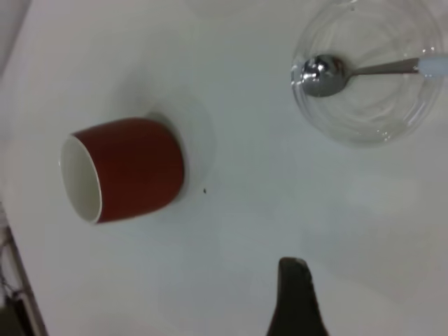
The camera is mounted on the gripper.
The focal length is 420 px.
**To help a person at the camera spot the red cup at (122, 166), should I tell them it's left or right of the spoon at (325, 75)?**
left

**For the red cup at (122, 166) to be kept by the crop, which half of the frame should be trimmed off, right or left?**
right

**A hand reaching in from which edge of the photo is more likely to knock the spoon at (325, 75), left or right?**
right

